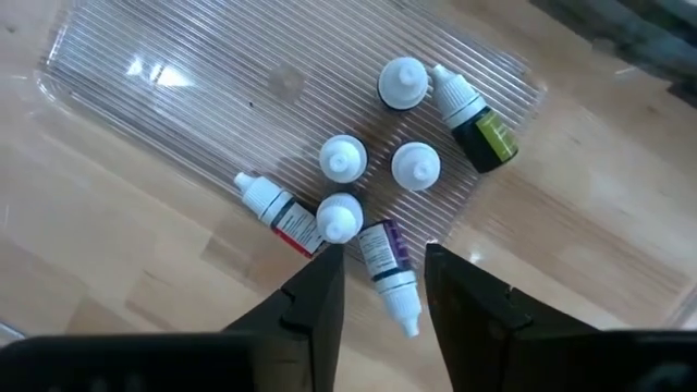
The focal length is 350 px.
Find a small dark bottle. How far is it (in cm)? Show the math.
Location: (482, 135)
Edges: (435, 66), (502, 164)
Size in pixels = sqrt((502 - 435)^2 + (164 - 66)^2) = 119 px
Real size: about 4.8 cm
Distance = focal length * real size / size in pixels = 350 * 4.8 / 119 = 14.1 cm
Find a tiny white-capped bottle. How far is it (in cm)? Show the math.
Location: (340, 211)
Edges: (317, 218), (363, 218)
Size in pixels = 363 - 317 = 46 px
Real size: about 1.8 cm
Distance = focal length * real size / size in pixels = 350 * 1.8 / 46 = 13.7 cm
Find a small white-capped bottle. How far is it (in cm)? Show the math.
Location: (284, 216)
Edges: (267, 224), (292, 195)
Size in pixels = sqrt((292 - 267)^2 + (224 - 195)^2) = 38 px
Real size: about 1.7 cm
Distance = focal length * real size / size in pixels = 350 * 1.7 / 38 = 15.7 cm
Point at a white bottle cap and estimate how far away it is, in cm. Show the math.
Location: (403, 82)
Edges: (402, 58), (402, 109)
Size in pixels = 109 - 58 = 51 px
Real size: about 1.8 cm
Distance = focal length * real size / size in pixels = 350 * 1.8 / 51 = 12.4 cm
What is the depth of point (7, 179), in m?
0.179
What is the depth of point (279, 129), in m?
0.165
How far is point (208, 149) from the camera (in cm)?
16.9
